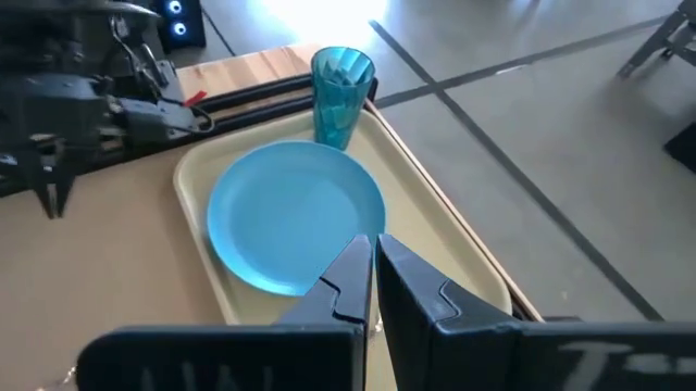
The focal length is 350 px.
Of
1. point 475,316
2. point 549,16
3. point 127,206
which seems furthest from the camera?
point 549,16

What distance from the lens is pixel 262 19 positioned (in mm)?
2433

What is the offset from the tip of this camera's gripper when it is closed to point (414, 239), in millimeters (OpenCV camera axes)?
(96, 47, 438)

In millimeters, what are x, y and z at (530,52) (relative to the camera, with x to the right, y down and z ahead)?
(1409, -1100, 2684)

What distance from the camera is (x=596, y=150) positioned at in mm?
2158

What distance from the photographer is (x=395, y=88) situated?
2.227 metres

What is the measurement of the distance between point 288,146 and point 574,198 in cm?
190.1

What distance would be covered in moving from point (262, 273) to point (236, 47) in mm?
2113

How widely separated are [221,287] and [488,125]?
6.785 feet

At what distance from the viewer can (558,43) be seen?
280.6 centimetres

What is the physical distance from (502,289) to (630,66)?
311.8cm

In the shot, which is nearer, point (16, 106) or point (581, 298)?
point (16, 106)

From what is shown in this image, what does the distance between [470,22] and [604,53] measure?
1096 millimetres

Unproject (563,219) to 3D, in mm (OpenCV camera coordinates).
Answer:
(1129, 120, 1821)

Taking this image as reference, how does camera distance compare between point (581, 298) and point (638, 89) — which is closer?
point (581, 298)

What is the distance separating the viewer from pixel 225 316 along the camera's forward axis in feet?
1.420

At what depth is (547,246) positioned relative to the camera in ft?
5.627

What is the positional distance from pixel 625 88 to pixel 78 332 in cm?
333.5

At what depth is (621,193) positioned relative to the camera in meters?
1.978

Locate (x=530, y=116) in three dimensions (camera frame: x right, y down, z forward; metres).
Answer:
(1.180, -0.512, 2.254)

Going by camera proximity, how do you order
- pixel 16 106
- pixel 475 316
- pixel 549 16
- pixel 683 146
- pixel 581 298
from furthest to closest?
pixel 549 16, pixel 683 146, pixel 581 298, pixel 16 106, pixel 475 316

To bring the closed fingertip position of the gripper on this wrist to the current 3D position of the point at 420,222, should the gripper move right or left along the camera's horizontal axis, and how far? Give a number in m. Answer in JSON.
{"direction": "right", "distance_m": 0.108}

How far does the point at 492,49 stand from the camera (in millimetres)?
2636

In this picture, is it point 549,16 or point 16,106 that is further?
point 549,16

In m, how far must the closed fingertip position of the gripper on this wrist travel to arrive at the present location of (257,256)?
0.402

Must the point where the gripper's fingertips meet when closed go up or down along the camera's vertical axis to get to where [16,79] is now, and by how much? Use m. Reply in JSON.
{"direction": "up", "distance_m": 0.108}

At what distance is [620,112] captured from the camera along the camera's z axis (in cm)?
240.0
